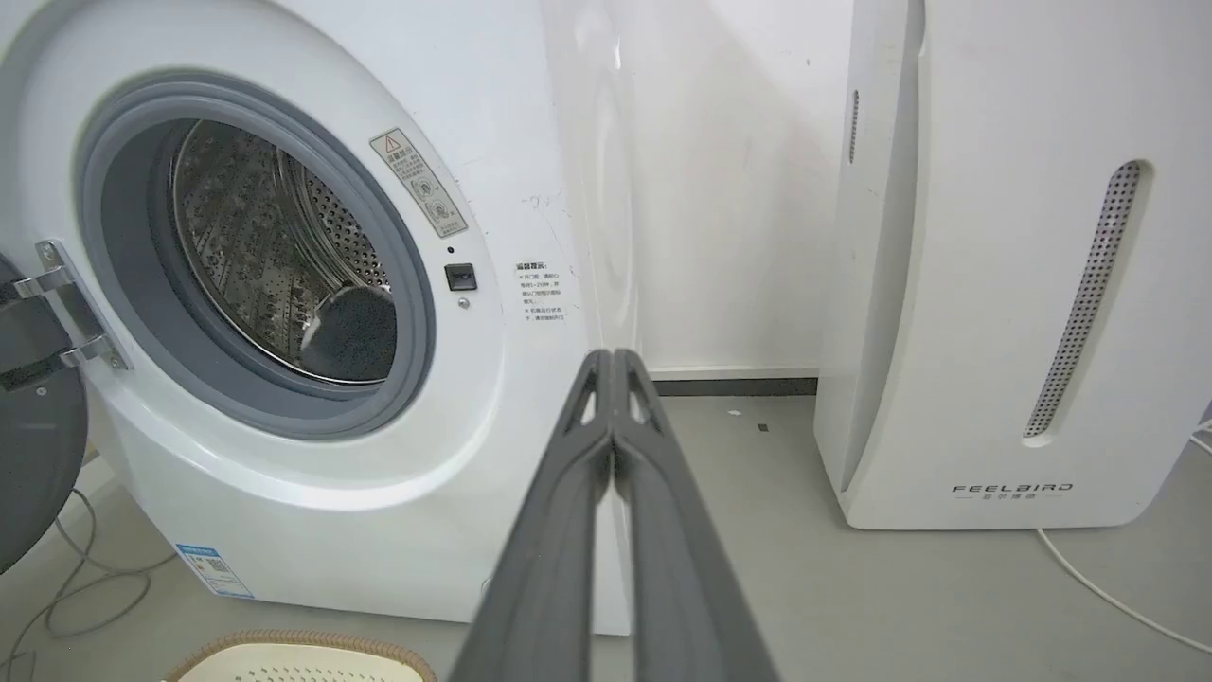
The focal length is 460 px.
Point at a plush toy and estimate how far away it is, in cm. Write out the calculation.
Position in the image: (353, 332)
Edges: (345, 380), (355, 286)
Size in pixels = √((355 - 345)² + (380 - 286)²) = 95 px
Physical size ≈ 12.1 cm
Depth = focal length × physical size / size in pixels = 460 × 12.1 / 95 = 58.6 cm
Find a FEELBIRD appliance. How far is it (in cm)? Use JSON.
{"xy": [993, 283], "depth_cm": 44.7}
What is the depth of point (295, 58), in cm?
30.7
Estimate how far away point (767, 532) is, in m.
0.690
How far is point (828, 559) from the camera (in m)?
0.641
